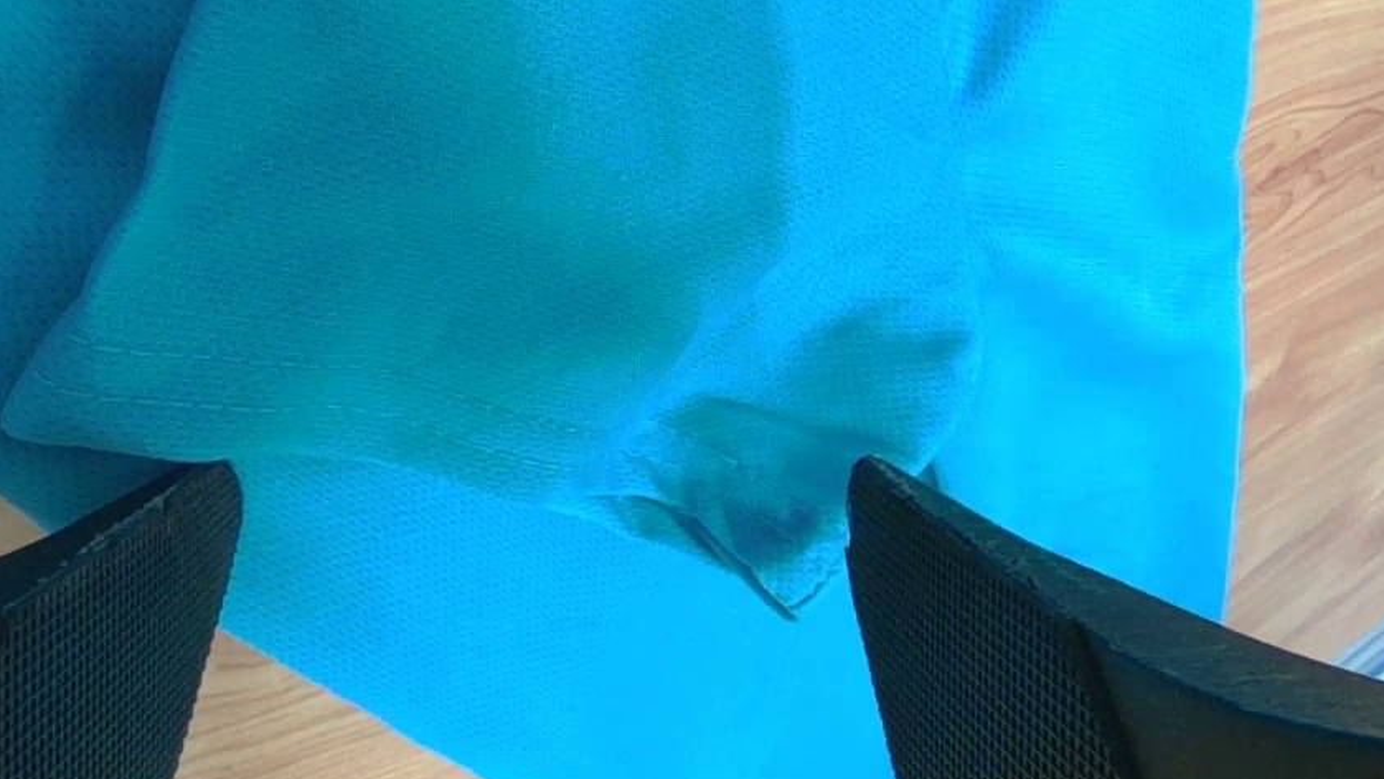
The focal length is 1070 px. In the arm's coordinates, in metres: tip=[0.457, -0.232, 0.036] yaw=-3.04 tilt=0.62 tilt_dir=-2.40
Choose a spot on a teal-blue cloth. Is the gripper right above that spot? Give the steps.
Teal-blue cloth: at (522, 132)
Where the gripper would land: (494, 430)
Gap right in the picture ≈ 0.006 m
Gap up in the picture ≈ 0.044 m
Picture right, in the arm's axes = (cos(yaw), sin(yaw)) = (cos(-3.04), sin(-3.04)) = (-0.995, -0.101)
Picture up, in the arm's axes = (-sin(yaw), cos(yaw)) = (0.101, -0.995)
Move = gap right × picture right + gap up × picture up = 0.006 × (-0.995, -0.101) + 0.044 × (0.101, -0.995) = (-0.002, -0.044) m
Goal = tip + move = (0.457, -0.232) + (-0.002, -0.044) = (0.455, -0.276) m
Distance to move = √((-0.002)² + (-0.044)²) = 0.044 m
Lined up (within 0.02 m)? 0.044 ≥ 0.02, so no
